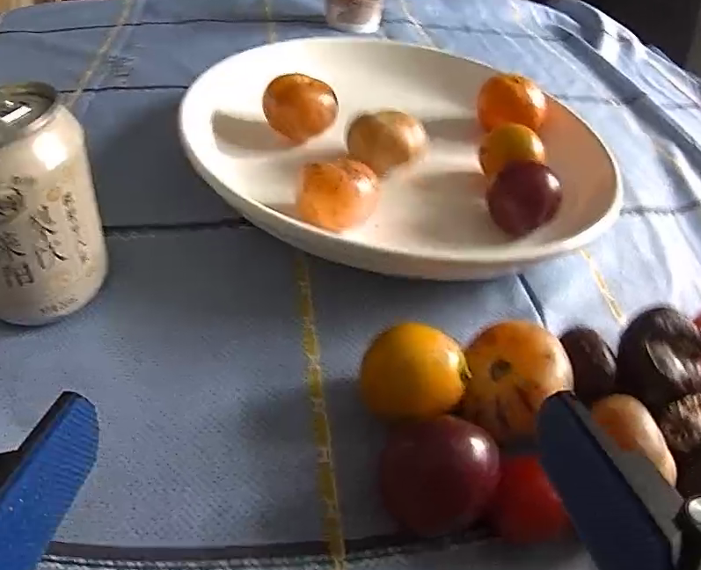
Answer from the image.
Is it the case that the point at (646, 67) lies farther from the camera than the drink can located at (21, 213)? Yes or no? yes
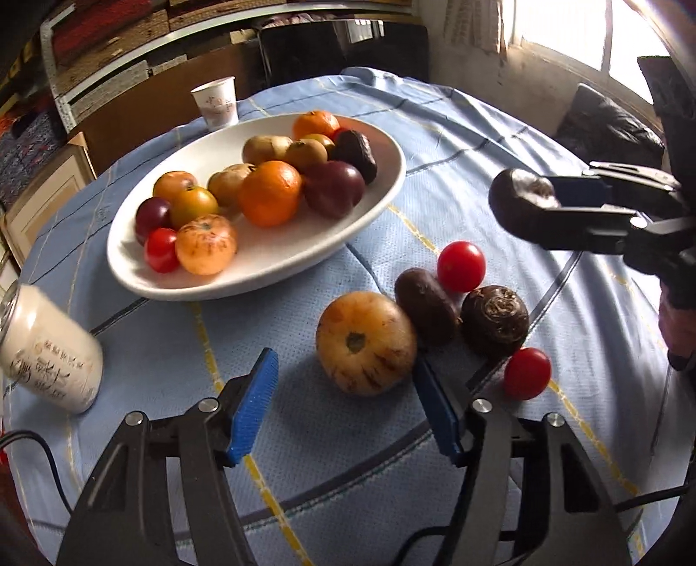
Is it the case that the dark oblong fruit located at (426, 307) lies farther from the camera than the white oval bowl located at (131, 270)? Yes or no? no
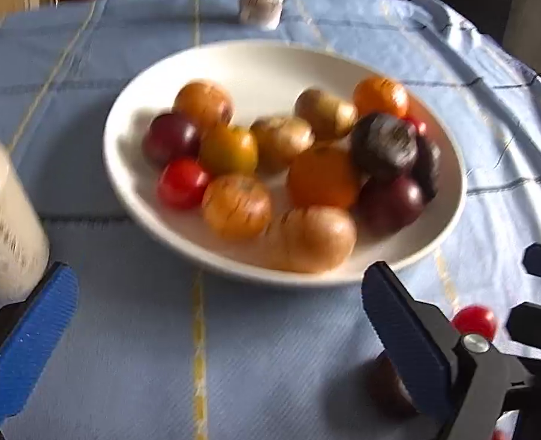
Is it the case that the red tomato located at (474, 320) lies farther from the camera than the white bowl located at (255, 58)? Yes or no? no
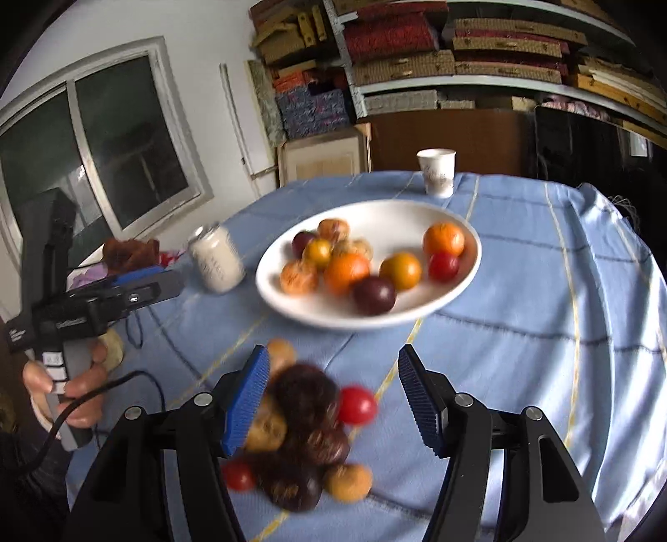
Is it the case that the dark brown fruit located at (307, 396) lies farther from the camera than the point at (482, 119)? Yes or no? no
